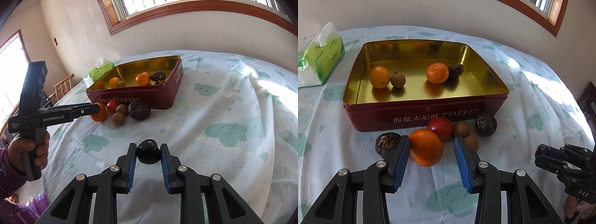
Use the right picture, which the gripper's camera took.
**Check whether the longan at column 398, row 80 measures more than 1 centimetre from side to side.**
yep

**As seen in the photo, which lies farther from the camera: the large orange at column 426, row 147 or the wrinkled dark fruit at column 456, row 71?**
wrinkled dark fruit

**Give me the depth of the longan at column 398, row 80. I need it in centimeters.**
20.5

